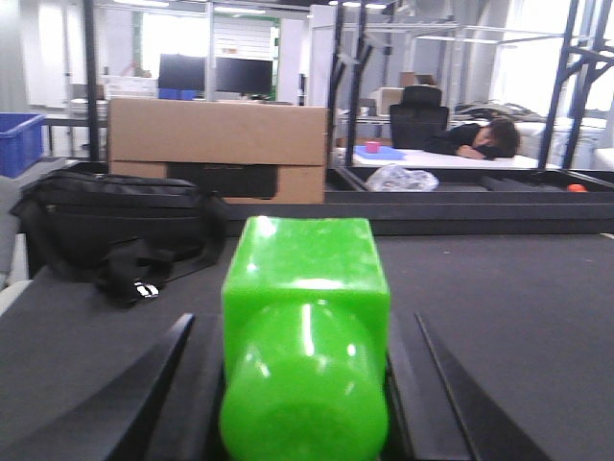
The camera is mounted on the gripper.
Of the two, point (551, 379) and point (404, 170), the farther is point (404, 170).
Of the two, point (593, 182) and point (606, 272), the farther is point (593, 182).
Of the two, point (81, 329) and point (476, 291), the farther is point (476, 291).
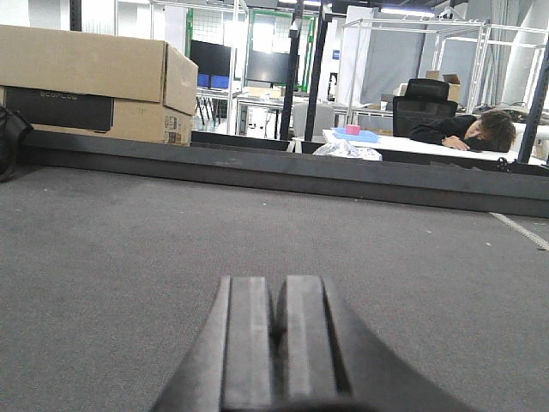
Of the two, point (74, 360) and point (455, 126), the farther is point (455, 126).
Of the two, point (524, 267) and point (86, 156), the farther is point (86, 156).
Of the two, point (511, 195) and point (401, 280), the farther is point (511, 195).
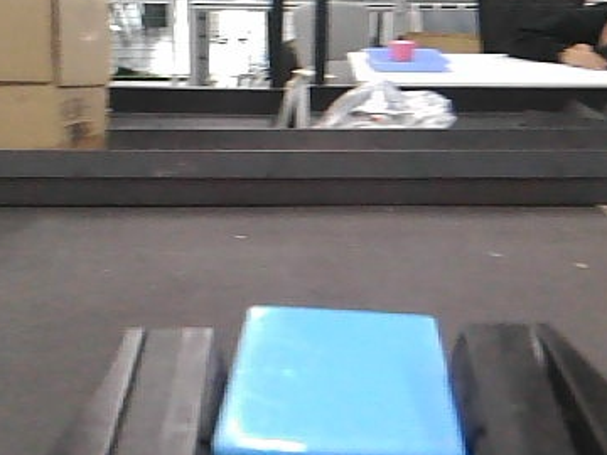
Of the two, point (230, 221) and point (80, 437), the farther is point (230, 221).
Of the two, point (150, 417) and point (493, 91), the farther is point (493, 91).
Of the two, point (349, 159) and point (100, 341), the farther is point (349, 159).
